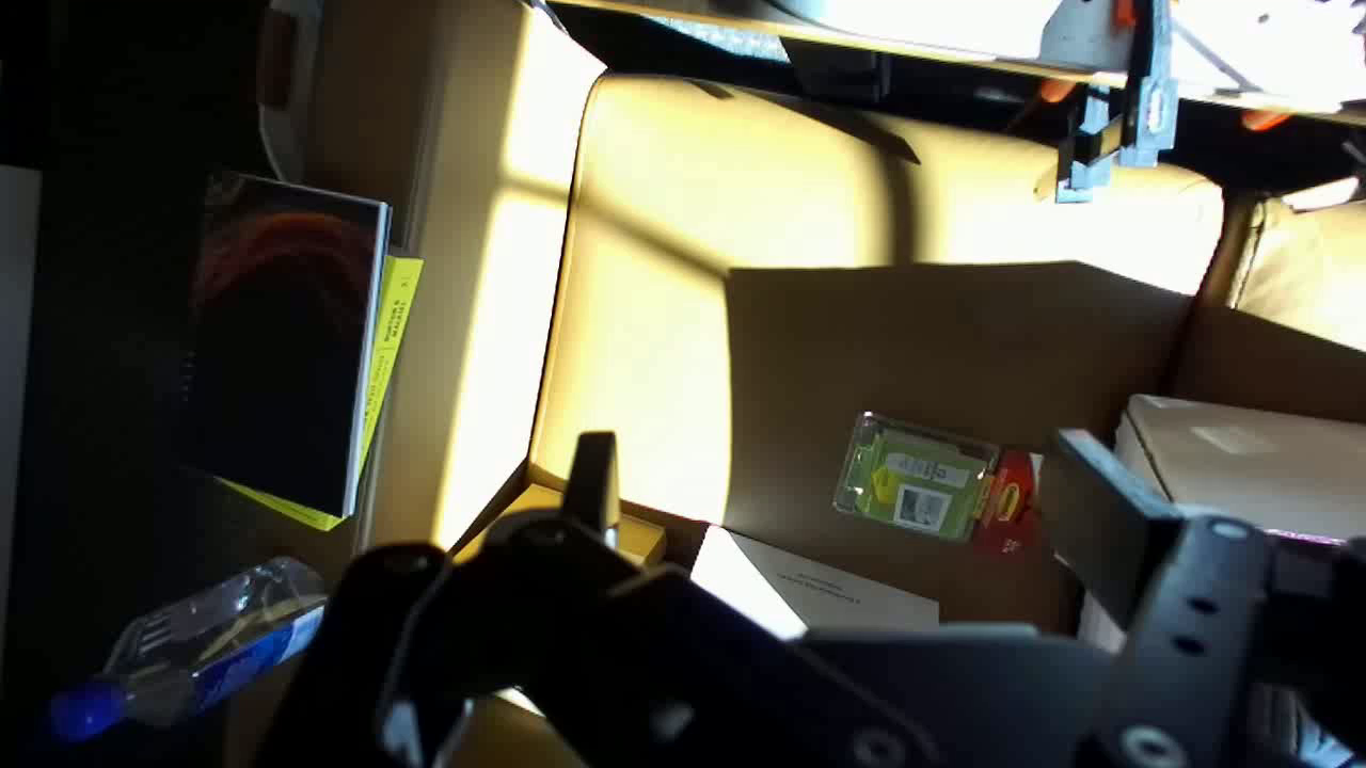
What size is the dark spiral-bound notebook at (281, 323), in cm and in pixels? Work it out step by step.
Physical size ≈ 21.9 cm
Edges: (262, 491), (297, 187)
Size in the image = √((297 - 262)² + (491 - 187)²) = 306 px
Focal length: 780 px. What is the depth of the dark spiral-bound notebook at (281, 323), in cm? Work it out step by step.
Distance = focal length × physical size / size in the image = 780 × 21.9 / 306 = 55.8 cm
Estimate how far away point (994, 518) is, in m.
0.70
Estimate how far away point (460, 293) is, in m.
0.64
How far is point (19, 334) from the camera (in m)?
1.58
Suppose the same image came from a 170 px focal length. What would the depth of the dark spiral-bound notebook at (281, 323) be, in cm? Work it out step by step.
Distance = focal length × physical size / size in the image = 170 × 21.9 / 306 = 12.2 cm
